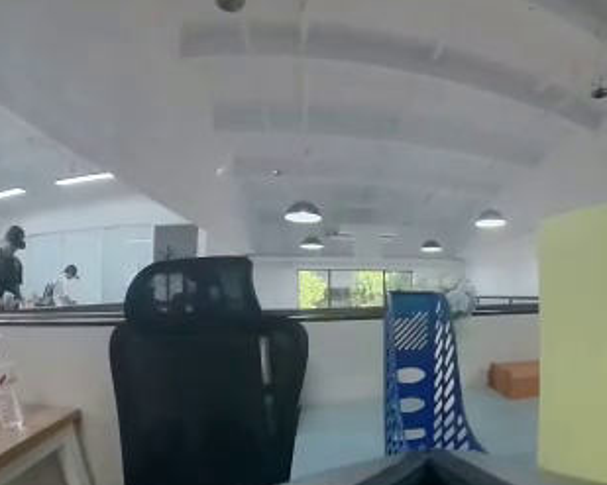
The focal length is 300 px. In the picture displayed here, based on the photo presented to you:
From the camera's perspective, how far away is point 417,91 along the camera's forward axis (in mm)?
3467

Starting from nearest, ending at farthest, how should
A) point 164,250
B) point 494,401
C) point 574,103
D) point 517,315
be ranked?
point 494,401
point 517,315
point 574,103
point 164,250

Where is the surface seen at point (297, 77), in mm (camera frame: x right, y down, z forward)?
(-169, -1989, 3635)

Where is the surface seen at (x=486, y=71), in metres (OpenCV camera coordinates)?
(1.907, -2.125, 2.883)

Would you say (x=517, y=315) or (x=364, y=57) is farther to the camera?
(x=364, y=57)

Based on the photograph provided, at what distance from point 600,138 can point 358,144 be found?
3.597 metres

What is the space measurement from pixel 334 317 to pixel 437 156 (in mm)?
4447

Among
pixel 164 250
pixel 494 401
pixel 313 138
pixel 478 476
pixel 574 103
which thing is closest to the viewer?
pixel 478 476

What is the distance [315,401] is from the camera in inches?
29.68

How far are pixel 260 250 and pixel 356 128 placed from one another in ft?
10.873

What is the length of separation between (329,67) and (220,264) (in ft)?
11.352

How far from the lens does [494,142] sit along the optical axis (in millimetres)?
3861

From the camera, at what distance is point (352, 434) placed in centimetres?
54.4

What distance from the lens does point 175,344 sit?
2.330 ft

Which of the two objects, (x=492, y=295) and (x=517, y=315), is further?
(x=492, y=295)

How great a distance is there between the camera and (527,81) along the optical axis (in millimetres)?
2762

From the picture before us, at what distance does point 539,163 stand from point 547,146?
0.451 m

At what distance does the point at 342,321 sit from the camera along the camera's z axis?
780mm

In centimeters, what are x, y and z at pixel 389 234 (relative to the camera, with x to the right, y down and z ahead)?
(183.8, -20.5, 636.6)

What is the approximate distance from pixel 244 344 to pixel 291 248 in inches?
230.25

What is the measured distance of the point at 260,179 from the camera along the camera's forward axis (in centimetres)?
547.8

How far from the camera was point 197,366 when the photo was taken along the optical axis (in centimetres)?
68.9

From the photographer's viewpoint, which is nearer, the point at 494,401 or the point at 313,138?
the point at 494,401
